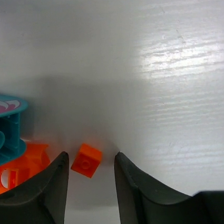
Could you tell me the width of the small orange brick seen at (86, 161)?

around 1.7 cm

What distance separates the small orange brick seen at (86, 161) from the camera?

around 13.8 cm

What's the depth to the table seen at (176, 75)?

around 12.6 cm

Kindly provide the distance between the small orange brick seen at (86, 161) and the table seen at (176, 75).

around 7.9 cm

